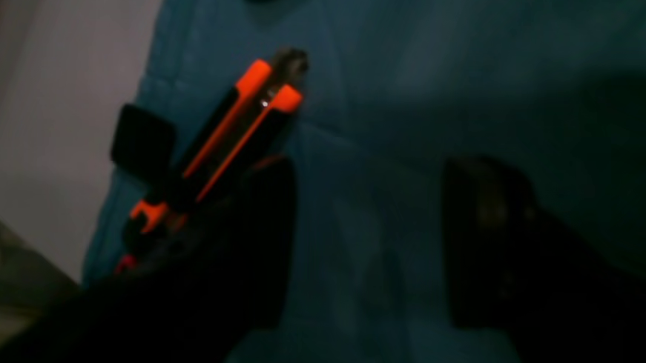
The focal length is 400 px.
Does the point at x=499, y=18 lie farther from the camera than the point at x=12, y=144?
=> no
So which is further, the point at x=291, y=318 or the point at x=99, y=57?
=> the point at x=99, y=57
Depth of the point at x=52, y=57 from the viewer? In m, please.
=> around 0.360 metres
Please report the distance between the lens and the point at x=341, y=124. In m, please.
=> around 0.210 metres
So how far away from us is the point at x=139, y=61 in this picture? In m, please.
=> around 0.302 metres
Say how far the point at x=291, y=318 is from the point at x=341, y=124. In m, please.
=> around 0.107 metres
